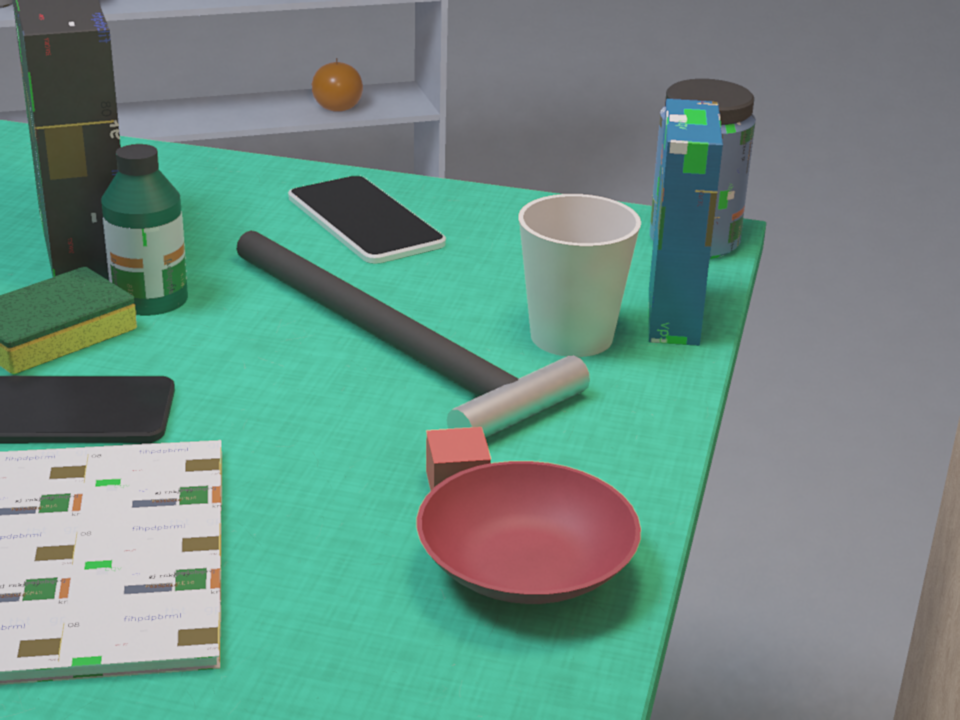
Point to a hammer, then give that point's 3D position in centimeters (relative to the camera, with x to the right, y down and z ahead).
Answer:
(425,345), at (-3.9, -1.0, 108.1)

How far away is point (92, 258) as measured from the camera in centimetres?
117.8

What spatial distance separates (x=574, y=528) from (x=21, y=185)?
2.251 feet

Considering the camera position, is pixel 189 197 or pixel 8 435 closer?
pixel 8 435

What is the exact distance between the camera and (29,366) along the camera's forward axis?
1.076 meters

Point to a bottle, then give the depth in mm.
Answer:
(145, 232), 1118 mm

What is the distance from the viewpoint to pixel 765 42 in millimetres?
4145

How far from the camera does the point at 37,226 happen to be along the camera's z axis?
128.2 cm

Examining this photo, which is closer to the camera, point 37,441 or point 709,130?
point 37,441

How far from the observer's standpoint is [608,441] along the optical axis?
1.019m

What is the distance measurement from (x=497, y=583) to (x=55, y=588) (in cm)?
24.9

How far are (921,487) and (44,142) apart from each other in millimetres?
1581

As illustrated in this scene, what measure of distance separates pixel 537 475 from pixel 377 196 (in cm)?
46.9

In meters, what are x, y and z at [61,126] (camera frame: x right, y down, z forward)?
(-0.308, -0.172, 1.120)

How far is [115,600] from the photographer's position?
84.6 cm

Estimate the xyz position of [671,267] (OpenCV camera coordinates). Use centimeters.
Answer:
(13.9, -6.7, 110.6)

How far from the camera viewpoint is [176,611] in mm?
840

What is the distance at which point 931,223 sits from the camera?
314.2 centimetres

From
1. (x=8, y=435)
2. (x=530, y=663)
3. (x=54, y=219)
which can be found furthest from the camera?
(x=54, y=219)
